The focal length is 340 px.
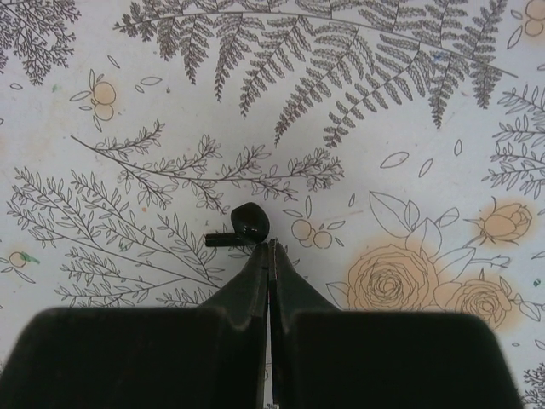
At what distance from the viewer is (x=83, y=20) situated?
140 mm

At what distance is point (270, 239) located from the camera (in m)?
0.15

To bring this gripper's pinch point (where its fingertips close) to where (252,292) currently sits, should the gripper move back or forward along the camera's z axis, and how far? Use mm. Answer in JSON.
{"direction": "back", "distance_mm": 60}

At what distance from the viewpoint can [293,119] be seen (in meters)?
0.14

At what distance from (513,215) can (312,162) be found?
8.9 centimetres

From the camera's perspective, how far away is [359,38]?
0.438ft

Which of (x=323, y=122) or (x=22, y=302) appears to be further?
(x=22, y=302)

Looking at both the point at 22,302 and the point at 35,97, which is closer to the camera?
the point at 35,97

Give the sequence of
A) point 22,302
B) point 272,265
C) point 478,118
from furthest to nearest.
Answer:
point 22,302 → point 478,118 → point 272,265

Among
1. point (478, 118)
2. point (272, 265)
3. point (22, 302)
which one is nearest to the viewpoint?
point (272, 265)

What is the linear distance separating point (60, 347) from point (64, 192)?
0.15 metres

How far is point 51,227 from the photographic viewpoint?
0.16 m

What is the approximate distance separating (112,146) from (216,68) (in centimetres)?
5.8

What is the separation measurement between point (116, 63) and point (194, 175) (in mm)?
58

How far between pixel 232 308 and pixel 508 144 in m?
0.13

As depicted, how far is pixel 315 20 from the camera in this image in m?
0.13

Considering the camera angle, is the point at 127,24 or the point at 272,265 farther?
the point at 127,24

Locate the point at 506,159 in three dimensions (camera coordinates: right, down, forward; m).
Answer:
(0.097, -0.020, 0.138)

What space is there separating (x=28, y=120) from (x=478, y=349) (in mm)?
184

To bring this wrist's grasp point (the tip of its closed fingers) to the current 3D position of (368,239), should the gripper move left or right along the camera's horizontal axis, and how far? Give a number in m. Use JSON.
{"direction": "right", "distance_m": 0.044}

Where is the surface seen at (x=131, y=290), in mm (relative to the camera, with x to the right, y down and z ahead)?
(-69, 40, 162)

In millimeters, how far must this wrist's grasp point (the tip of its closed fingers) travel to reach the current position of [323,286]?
30

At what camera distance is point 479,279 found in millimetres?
148

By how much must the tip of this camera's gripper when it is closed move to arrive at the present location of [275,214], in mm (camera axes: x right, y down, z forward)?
(3, -16, 1)

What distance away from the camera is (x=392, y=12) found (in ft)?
0.43

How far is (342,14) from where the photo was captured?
132mm

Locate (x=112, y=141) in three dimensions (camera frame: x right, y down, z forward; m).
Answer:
(-0.072, -0.030, 0.149)
